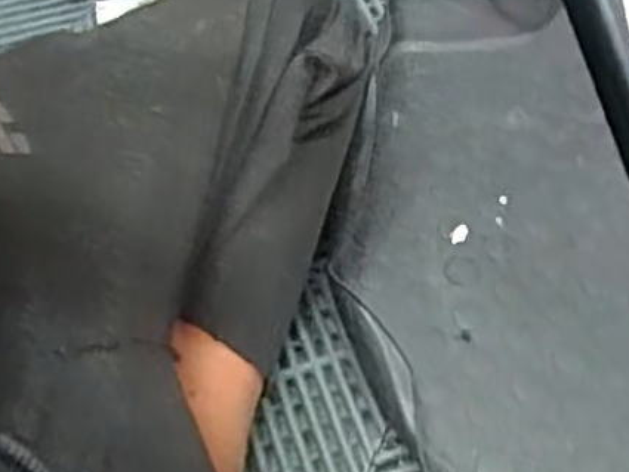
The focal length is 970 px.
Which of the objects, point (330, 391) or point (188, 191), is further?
point (330, 391)

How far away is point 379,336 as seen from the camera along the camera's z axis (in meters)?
0.597

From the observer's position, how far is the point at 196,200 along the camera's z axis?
1.786 ft

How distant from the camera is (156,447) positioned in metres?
0.457

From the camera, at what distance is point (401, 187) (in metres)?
0.701

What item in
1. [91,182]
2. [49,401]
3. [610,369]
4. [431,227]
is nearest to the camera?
[49,401]

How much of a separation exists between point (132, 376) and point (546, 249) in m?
0.317

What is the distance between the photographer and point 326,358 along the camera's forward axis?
0.638 meters

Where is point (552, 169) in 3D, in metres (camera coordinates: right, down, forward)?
(0.175, -0.049, 0.705)

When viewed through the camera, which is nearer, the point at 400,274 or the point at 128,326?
the point at 128,326

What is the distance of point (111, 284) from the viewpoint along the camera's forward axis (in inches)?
19.58

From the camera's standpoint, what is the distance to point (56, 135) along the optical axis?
1.859 ft

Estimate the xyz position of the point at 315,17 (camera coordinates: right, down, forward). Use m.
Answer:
(0.001, -0.140, 0.616)

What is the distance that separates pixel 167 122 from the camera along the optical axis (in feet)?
1.858

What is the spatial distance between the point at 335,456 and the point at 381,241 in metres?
0.153

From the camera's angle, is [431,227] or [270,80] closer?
[270,80]

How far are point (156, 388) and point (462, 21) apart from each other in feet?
1.474

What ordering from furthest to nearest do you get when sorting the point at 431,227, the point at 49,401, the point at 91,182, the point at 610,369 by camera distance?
the point at 431,227 > the point at 610,369 > the point at 91,182 > the point at 49,401

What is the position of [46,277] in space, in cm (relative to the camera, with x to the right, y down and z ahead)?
(-13.5, 2.1, 50.1)

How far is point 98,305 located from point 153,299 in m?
0.027

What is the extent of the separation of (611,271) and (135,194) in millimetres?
324

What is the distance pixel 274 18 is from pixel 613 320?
11.49 inches

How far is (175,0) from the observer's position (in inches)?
25.26
